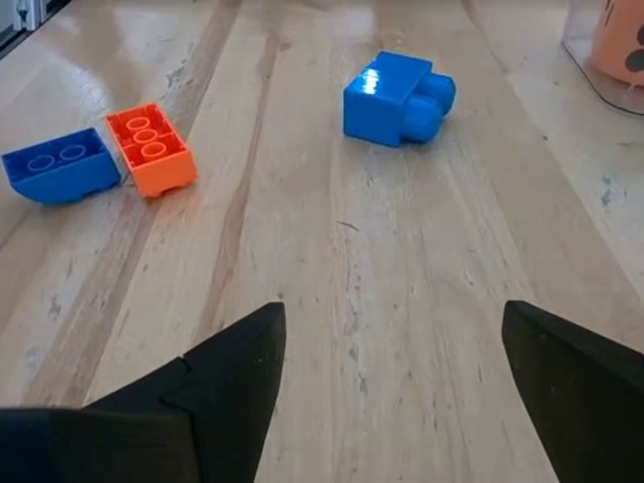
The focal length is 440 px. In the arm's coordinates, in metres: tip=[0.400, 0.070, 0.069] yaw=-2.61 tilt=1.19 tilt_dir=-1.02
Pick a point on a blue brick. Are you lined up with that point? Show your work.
Blue brick: pixel (61, 169)
Where the gripper would land if lowered straight down: (386, 437)
Offset right in the image ≈ -0.162 m
Offset up in the image ≈ 0.122 m
Image right, in the arm's axes = (cos(yaw), sin(yaw)) = (cos(-2.61), sin(-2.61)) = (-0.862, -0.507)
Image up, in the arm's axes = (-sin(yaw), cos(yaw)) = (0.507, -0.862)
Move = offset right * image right + offset up * image up = -0.162 * (-0.862, -0.507) + 0.122 * (0.507, -0.862) = (0.201, -0.023) m
New position = tip + move = (0.400, 0.070) + (0.201, -0.023) = (0.601, 0.047) m
Length of the move = sqrt(0.201^2 + (-0.023)^2) = 0.202 m
Lined up (within 0.02 m)? 0.202 >= 0.02, so no
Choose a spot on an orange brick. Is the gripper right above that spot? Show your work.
Orange brick: pixel (156, 153)
Where the gripper would land if lowered straight down: (386, 437)
Offset right in the image ≈ -0.123 m
Offset up in the image ≈ 0.146 m
Image right, in the arm's axes = (cos(yaw), sin(yaw)) = (cos(-2.61), sin(-2.61)) = (-0.862, -0.507)
Image up, in the arm's axes = (-sin(yaw), cos(yaw)) = (0.507, -0.862)
Move = offset right * image right + offset up * image up = -0.123 * (-0.862, -0.507) + 0.146 * (0.507, -0.862) = (0.180, -0.063) m
New position = tip + move = (0.400, 0.070) + (0.180, -0.063) = (0.580, 0.007) m
Length of the move = sqrt(0.180^2 + (-0.063)^2) = 0.191 m
Lined up (within 0.02 m)? 0.191 >= 0.02, so no
